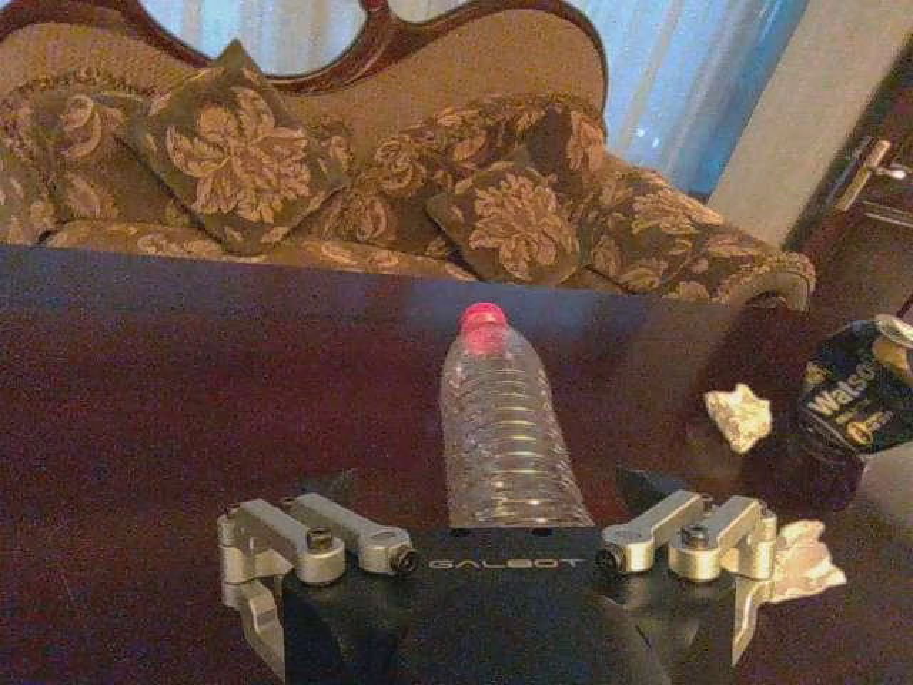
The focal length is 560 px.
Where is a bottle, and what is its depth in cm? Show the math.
Position in the image: (500, 435)
Endpoints: (443, 444), (552, 408)
Span in the image = √((552 - 443)² + (444 - 408)²) = 115 px
True span ≈ 5.7 cm
Depth = focal length · true span / span in the image = 560 · 5.7 / 115 = 27.8 cm
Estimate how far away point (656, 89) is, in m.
2.58
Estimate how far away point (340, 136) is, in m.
1.45
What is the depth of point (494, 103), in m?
1.50
